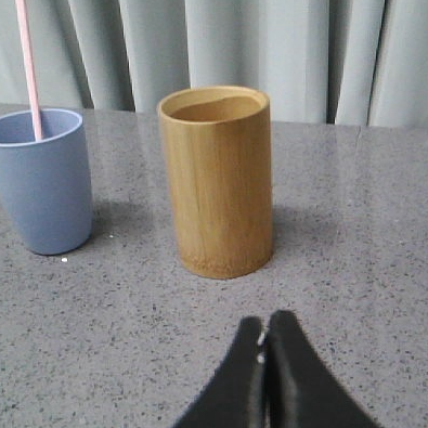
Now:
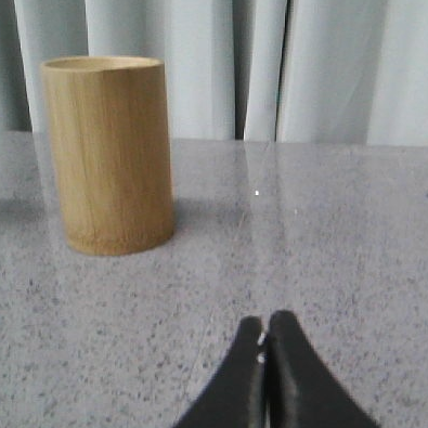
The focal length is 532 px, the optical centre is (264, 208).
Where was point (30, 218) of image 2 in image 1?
[146, 227]
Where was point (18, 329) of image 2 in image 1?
[149, 363]
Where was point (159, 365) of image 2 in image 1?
hidden
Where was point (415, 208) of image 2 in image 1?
out of view
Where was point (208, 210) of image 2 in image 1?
[304, 223]
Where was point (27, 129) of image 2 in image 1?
[131, 108]
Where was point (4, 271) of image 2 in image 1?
[131, 292]
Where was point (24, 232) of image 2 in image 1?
[142, 245]
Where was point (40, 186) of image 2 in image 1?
[150, 186]
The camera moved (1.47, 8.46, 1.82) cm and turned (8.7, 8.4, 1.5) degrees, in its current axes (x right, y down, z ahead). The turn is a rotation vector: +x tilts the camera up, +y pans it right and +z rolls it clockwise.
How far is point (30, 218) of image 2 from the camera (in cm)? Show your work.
Match in image 1: (146, 227)
Lens distortion: small
With the camera's turn undone = (146, 227) rotated by (-8.7, -8.4, -1.5) degrees = (59, 316)
Shift in y = 316 - 218 = 98 px
Pixels from centre = 316 - 208 = 108 px
Depth = (focal length * move down - pixels from centre * move ahead) / shift = (532 * 8.46 - 108 * 1.82) / 98 = (4500.72 - 196.56) / 98 = 4304.16 / 98 = 43.9 cm
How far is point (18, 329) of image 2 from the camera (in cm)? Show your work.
Match in image 1: (149, 363)
Lens distortion: small
With the camera's turn undone = (149, 363) rotated by (-8.7, -8.4, -1.5) degrees = (60, 470)
Shift in y = 470 - 329 = 141 px
Pixels from centre = 470 - 208 = 262 px
Depth = (focal length * move down - pixels from centre * move ahead) / shift = (532 * 8.46 - 262 * 1.82) / 141 = (4500.72 - 476.84) / 141 = 4023.88 / 141 = 28.5 cm
